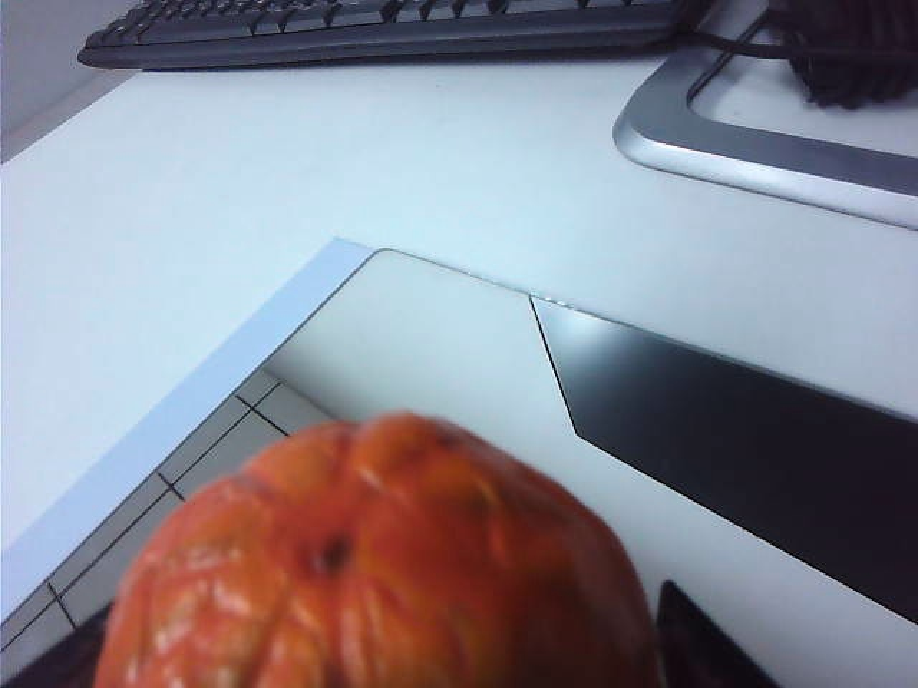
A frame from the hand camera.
<question>from the fingertips, is the orange seen at (x=373, y=574) under 0.6 in away</question>
<answer>Nope</answer>
